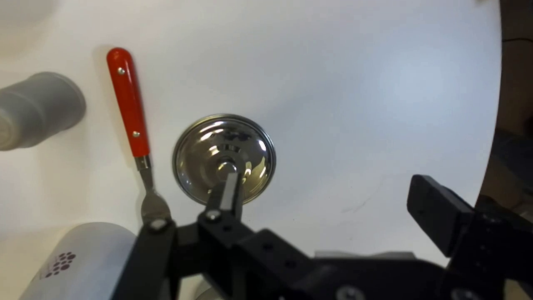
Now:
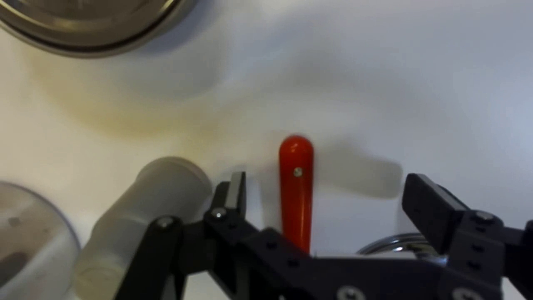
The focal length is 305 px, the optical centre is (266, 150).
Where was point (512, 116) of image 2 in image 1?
[256, 27]
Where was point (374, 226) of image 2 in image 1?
[189, 111]
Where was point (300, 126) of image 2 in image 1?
[122, 39]
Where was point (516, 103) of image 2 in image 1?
[256, 18]
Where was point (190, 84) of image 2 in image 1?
[30, 11]
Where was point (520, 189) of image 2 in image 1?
[273, 76]
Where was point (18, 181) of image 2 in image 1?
out of view
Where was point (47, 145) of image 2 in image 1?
out of view
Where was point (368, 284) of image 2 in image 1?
on the gripper
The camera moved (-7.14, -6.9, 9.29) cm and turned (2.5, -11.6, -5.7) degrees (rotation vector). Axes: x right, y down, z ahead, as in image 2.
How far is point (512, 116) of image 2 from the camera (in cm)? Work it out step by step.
Match in image 1: (256, 27)
Lens distortion: small
With the camera's turn undone = (256, 27) rotated by (-2.5, 11.6, 5.7) degrees = (330, 43)
Parallax in x = 330 - 512 = -182 px
Pixels from centre = 330 - 266 = 64 px
Depth = (focal length × move right - pixels from centre × move ahead) / parallax = (305 × (-7.14) - 64 × 9.29) / (-182) = (-2177.7 - 594.56) / (-182) = -2772.26 / (-182) = 15.2 cm
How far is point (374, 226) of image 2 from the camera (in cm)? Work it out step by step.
Match in image 1: (189, 111)
Lens distortion: small
With the camera's turn undone = (189, 111) rotated by (-2.5, 11.6, 5.7) degrees = (256, 121)
Parallax in x = 256 - 374 = -118 px
Pixels from centre = 256 - 266 = -10 px
Depth = (focal length × move right - pixels from centre × move ahead) / parallax = (305 × (-7.14) - (-10) × 9.29) / (-118) = (-2177.7 - (-92.9)) / (-118) = -2084.8 / (-118) = 17.7 cm
